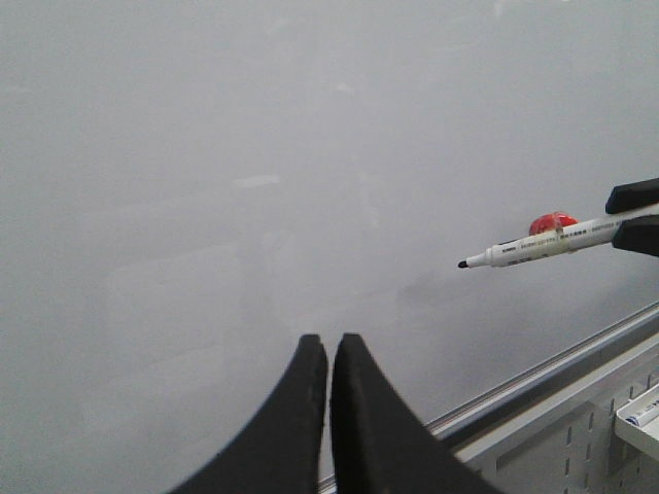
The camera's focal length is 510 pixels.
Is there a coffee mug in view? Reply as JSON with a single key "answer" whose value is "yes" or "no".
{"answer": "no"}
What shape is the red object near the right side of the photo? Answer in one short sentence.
The red object is round.
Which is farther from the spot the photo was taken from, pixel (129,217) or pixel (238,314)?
Pixel (238,314).
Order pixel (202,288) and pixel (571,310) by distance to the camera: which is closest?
Pixel (202,288).
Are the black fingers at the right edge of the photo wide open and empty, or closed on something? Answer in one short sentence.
They are closed on a white marker.
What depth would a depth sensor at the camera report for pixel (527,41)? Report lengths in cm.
39 centimeters.
